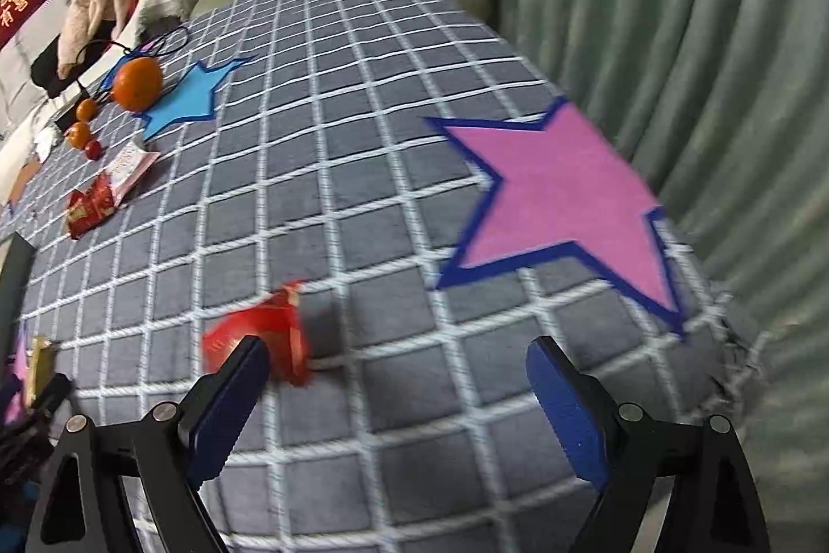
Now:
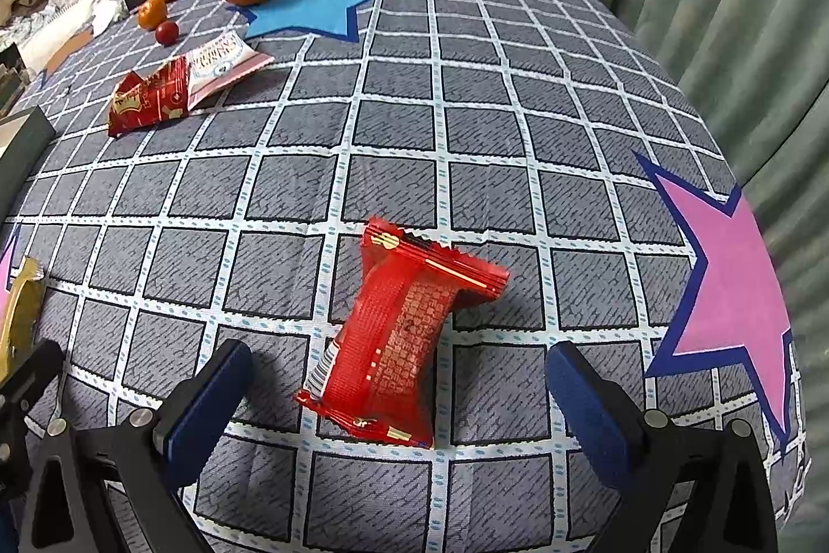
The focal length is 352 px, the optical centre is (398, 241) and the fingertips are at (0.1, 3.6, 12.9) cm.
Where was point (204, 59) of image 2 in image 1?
[118, 167]
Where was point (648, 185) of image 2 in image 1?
[437, 139]
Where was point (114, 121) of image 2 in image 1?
[72, 228]
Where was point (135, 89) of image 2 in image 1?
[79, 202]
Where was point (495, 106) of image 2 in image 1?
[302, 132]
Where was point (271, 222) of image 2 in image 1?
[169, 261]
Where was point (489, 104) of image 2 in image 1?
[298, 132]
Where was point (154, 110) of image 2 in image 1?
[95, 213]
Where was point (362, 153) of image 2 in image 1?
[213, 201]
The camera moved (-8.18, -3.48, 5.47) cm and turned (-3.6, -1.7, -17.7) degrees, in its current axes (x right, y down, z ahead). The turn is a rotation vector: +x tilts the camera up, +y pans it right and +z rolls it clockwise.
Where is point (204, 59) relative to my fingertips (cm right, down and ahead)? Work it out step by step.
Same point in image 1: (118, 167)
Lens distortion: too large to triangulate
Depth ~ 17.3 cm
Right of the camera ~ -12.0 cm
Down from the camera ~ -11.3 cm
Offset = (right, down, depth) - fingertips = (-12.0, -11.3, 17.3) - (0.1, 3.6, 12.9) = (-12.1, -14.9, 4.4) cm
If I closed now, would that point be between the fingertips? no
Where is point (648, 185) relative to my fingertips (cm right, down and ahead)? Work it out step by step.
Same point in image 1: (437, 139)
Lens distortion: too large to triangulate
Depth ~ 14.8 cm
Right of the camera ~ 13.1 cm
Down from the camera ~ -3.0 cm
Offset = (right, down, depth) - fingertips = (13.1, -3.0, 14.8) - (0.1, 3.6, 12.9) = (13.0, -6.6, 1.9) cm
If I closed now, would that point be between the fingertips? no
